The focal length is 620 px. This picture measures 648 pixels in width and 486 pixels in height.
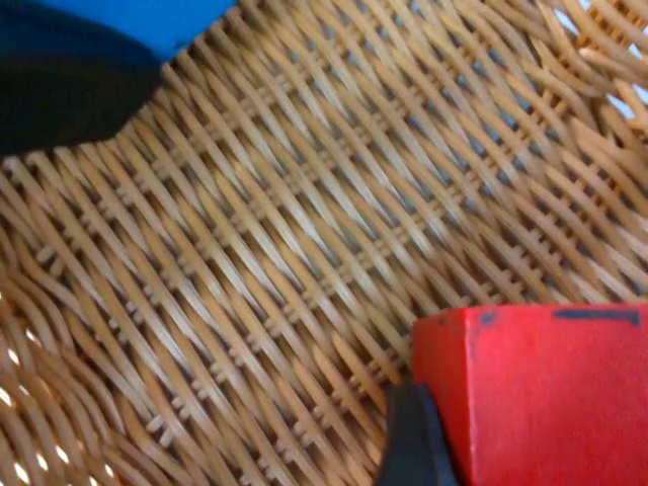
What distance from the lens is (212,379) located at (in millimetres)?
141

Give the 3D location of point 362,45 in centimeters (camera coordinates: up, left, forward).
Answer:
(5.5, -1.0, 15.9)

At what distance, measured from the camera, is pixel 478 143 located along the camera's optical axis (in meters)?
0.152

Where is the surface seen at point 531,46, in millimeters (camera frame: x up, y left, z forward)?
(54, -52, 157)

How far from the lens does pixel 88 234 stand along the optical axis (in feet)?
0.490

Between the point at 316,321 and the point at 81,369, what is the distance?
0.054 m

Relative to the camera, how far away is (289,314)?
0.144 meters

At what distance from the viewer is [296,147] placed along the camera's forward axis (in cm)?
15.3

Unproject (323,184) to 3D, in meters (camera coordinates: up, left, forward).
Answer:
(0.019, 0.000, 0.150)

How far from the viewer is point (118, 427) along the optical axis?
0.454ft

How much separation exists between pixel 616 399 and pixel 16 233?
133mm

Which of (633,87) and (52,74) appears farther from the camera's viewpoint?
(633,87)

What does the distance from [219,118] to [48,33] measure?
0.070 m

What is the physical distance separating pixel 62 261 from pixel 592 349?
118 mm

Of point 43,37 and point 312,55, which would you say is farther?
point 312,55

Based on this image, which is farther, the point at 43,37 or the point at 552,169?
the point at 552,169

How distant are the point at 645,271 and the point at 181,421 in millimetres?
112

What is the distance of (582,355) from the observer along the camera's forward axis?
0.086 meters

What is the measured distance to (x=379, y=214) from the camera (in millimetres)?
149

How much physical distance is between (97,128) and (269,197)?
0.050 m

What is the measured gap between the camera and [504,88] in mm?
154
